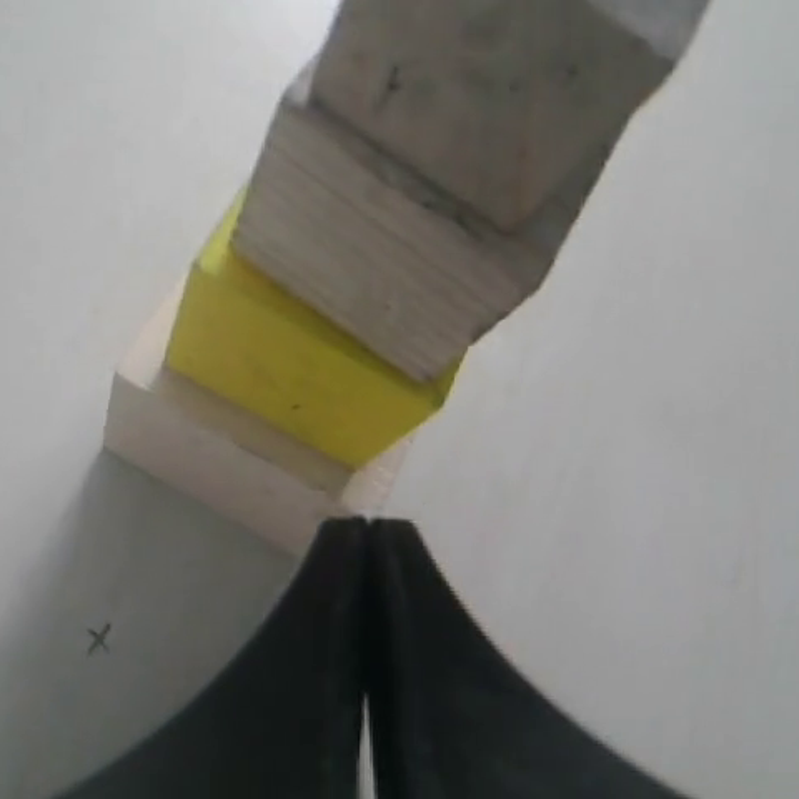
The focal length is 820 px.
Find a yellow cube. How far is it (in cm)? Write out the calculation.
Location: (248, 342)
Edge pixels: (189, 274), (404, 434)
Size in the image = sqrt((404 - 189)^2 + (434 - 274)^2) = 268 px
Actual size ≈ 6.0 cm
Depth = focal length * actual size / size in the image = 820 * 6.0 / 268 = 18.4 cm
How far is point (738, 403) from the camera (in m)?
0.379
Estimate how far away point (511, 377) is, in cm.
34.4
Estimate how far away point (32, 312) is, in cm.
28.8
